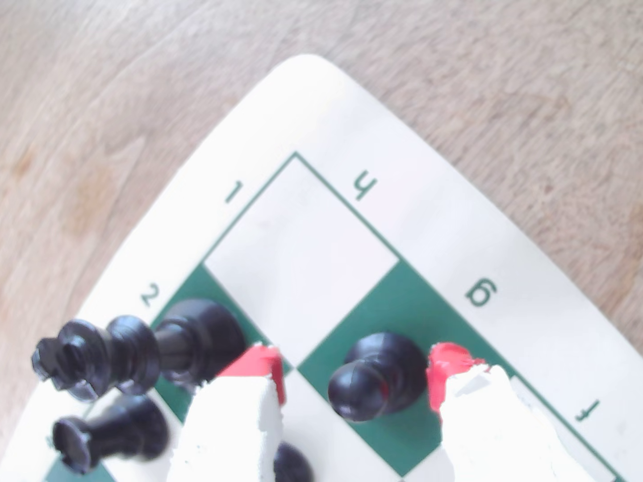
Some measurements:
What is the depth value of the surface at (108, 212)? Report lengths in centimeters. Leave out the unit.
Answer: 15.7
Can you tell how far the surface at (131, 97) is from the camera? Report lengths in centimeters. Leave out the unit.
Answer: 16.0
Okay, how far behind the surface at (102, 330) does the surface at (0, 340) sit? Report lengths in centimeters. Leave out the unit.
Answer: 7.6
